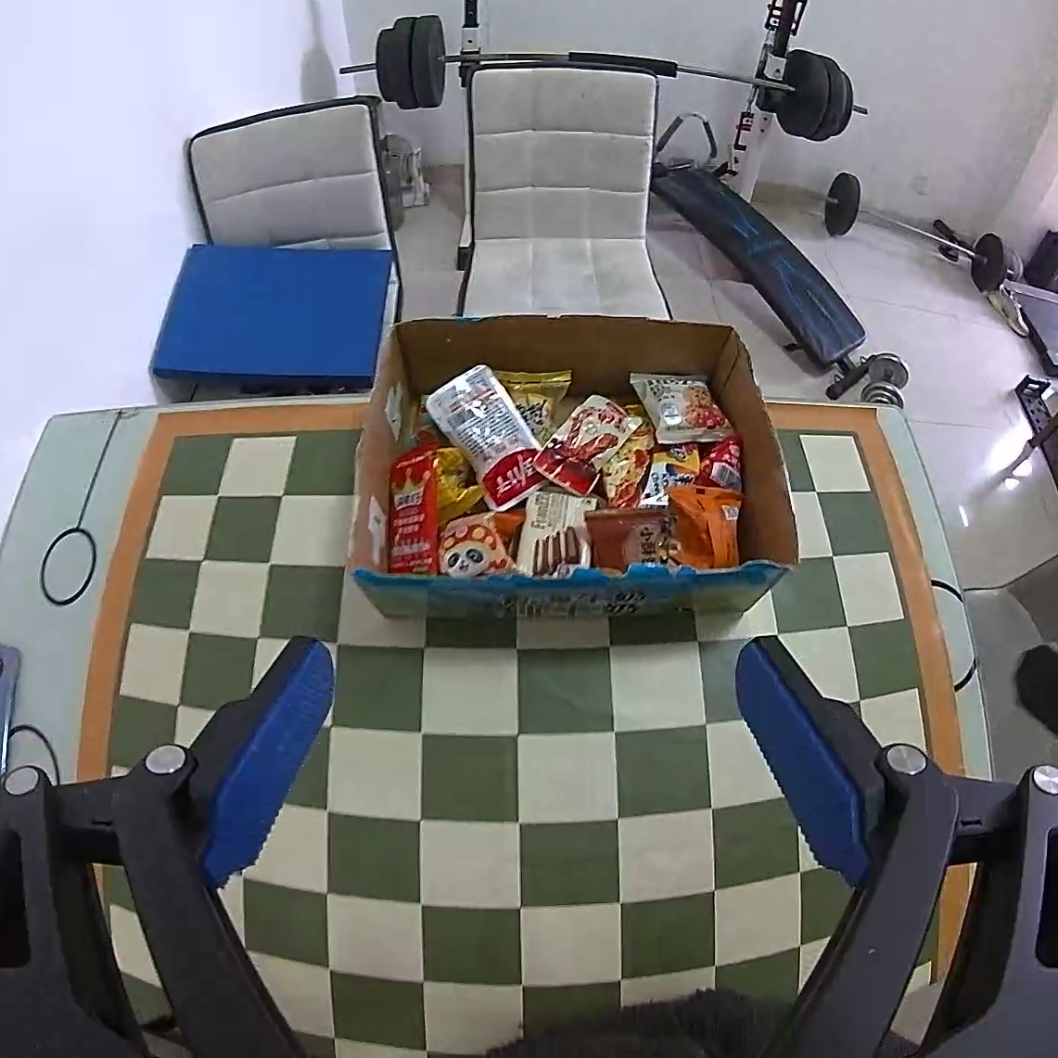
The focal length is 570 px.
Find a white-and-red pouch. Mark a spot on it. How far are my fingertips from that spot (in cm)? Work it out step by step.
Where the fingertips would meet: at (528, 631), depth ≈ 13.1 cm
White-and-red pouch: at (468, 407), depth ≈ 48.4 cm
Ahead = object depth − fingertip depth = 48.4 − 13.1 = 35.3 cm
Right of the fingertips ≈ -5.2 cm
Down from the fingertips ≈ -9.9 cm
Distance = √(ahead² + right² + down²) = √(35.3² + (-5.2)² + (-9.9)²) = 37.0 cm
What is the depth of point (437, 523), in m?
0.446
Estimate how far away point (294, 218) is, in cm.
94.2
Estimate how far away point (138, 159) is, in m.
0.663
